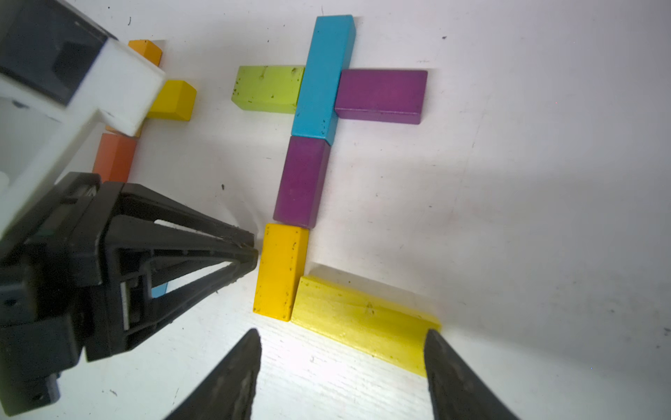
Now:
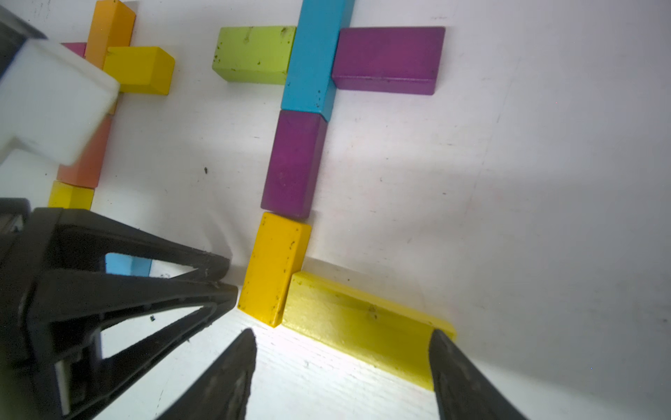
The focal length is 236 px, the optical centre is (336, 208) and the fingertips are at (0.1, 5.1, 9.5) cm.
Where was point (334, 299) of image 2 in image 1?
[337, 298]
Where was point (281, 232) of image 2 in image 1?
[283, 237]
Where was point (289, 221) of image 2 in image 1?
[293, 227]
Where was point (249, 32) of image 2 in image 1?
[264, 70]
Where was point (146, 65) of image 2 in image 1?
[173, 95]
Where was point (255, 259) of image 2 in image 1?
[264, 265]
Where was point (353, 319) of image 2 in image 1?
[354, 314]
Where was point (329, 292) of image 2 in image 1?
[332, 292]
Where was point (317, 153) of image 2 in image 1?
[322, 172]
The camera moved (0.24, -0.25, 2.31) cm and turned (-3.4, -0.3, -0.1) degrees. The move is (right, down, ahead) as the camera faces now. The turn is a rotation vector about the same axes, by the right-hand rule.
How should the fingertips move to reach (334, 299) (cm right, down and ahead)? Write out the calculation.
Same point in image 1: (337, 298)
Lens distortion: small
With the camera's turn undone = (337, 298) rotated by (3.4, 0.3, 0.1) degrees = (338, 282)
Disparity in y = 282 - 299 = -17 px
Pixels from centre = 282 - 208 = 74 px
Depth = (focal length × move down - pixels from centre × move ahead) / disparity = (236 × (-0.25) - 74 × 2.31) / (-17) = (-59 - 170.94) / (-17) = -229.94 / (-17) = 13.5 cm
Right of the camera ≈ -0.1 cm
Down from the camera ≈ 4.9 cm
From the fingertips = (right, down, depth) - fingertips = (-0.1, 4.9, 13.5) - (0.1, 5.1, 9.5) = (-0.2, -0.2, 4.0) cm
If I closed now, would that point be between the fingertips? no
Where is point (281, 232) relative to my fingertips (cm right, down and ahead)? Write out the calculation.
Same point in image 1: (283, 237)
Lens distortion: small
With the camera's turn undone = (283, 237) rotated by (3.4, 0.3, 0.1) degrees = (285, 223)
Disparity in y = 223 - 232 = -9 px, too small to triangulate
Depth ≈ 14.2 cm
Right of the camera = (x - centre x) × depth / focal length = (281 - 336) × 14.2 / 236 = -3.3 cm
Down from the camera = (y - centre y) × depth / focal length = (232 - 208) × 14.2 / 236 = 1.4 cm
From the fingertips = (right, down, depth) - fingertips = (-3.3, 1.4, 14.2) - (0.1, 5.1, 9.5) = (-3.4, -3.7, 4.7) cm
If I closed now, would that point be between the fingertips? no
